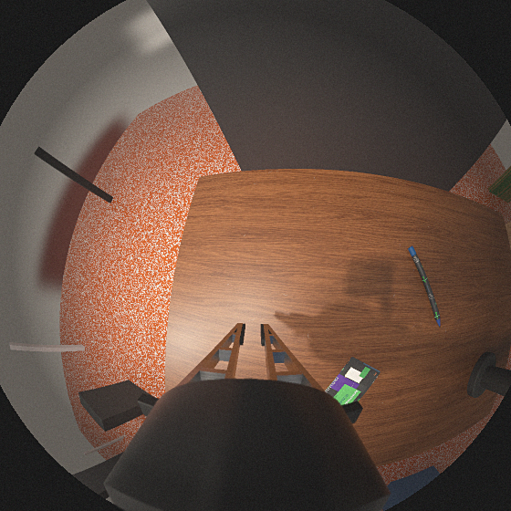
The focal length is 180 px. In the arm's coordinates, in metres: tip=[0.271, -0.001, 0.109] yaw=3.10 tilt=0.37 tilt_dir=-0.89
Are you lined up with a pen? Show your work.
Pen: pixel (425, 284)
Spot straight below the gripper: (267, 319)
Gap right in the image ≈ 0.225 m
Gap up in the image ≈ 0.033 m
Image right, in the arm's axes = (cos(yaw), sin(yaw)) = (cos(3.10), sin(3.10)) = (-0.999, 0.042)
Image up, in the arm's axes = (-sin(yaw), cos(yaw)) = (-0.042, -0.999)
Move = gap right * image right + gap up * image up = 0.225 * (-0.999, 0.042) + 0.033 * (-0.042, -0.999) = (-0.226, -0.024) m
New position = tip + move = (0.271, -0.001) + (-0.226, -0.024) = (0.045, -0.025) m
Distance to move = sqrt((-0.226)^2 + (-0.024)^2) = 0.227 m
Lined up (within 0.02 m)? 0.227 >= 0.02, so no
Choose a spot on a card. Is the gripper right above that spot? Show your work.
Card: pixel (352, 381)
Spot straight below the gripper: (267, 319)
Gap right in the image ≈ 0.116 m
Gap up in the image ≈ -0.087 m
Image right, in the arm's axes = (cos(yaw), sin(yaw)) = (cos(3.10), sin(3.10)) = (-0.999, 0.042)
Image up, in the arm's axes = (-sin(yaw), cos(yaw)) = (-0.042, -0.999)
Move = gap right * image right + gap up * image up = 0.116 * (-0.999, 0.042) + (-0.087) * (-0.042, -0.999) = (-0.112, 0.092) m
New position = tip + move = (0.271, -0.001) + (-0.112, 0.092) = (0.159, 0.091) m
Distance to move = sqrt((-0.112)^2 + 0.092^2) = 0.145 m
Lined up (within 0.02 m)? 0.145 >= 0.02, so no
